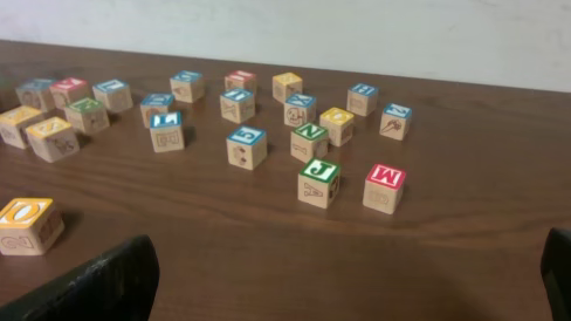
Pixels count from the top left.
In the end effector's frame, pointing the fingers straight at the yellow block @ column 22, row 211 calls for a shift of 0.24 m to the left and 0.10 m down.
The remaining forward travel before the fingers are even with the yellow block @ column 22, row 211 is 0.15 m.
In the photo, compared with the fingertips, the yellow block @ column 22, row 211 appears higher.
